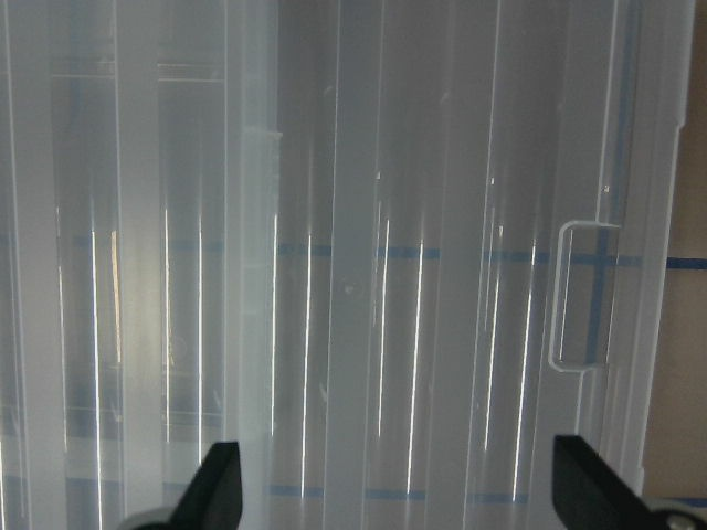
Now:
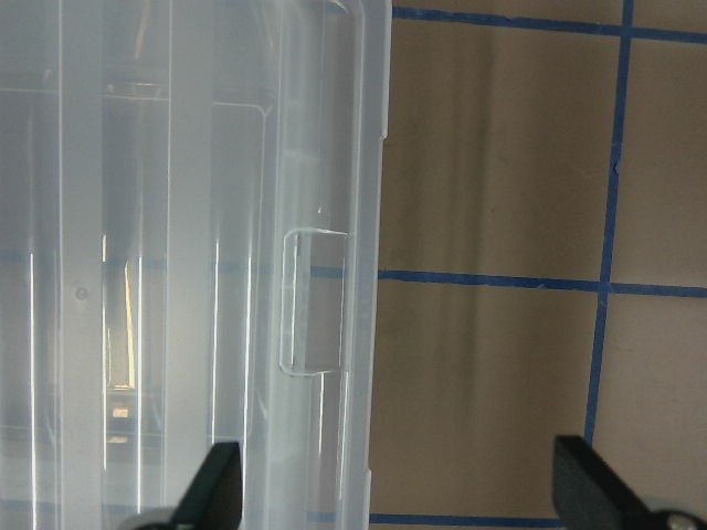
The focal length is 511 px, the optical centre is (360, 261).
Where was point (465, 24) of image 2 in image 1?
out of view
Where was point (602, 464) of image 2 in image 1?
on the gripper
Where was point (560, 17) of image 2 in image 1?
out of view
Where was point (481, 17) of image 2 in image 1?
out of view
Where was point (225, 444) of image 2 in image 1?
on the gripper
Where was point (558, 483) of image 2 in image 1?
on the gripper
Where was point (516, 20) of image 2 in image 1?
out of view
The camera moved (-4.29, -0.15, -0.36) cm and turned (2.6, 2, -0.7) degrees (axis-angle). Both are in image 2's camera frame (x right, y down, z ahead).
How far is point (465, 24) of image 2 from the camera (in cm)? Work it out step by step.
In image 1: out of view, so can't triangulate
Depth by eye ≈ 46.5 cm
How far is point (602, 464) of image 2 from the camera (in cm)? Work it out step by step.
In image 1: it moves with the camera, so can't triangulate
Depth by eye ≈ 12.7 cm
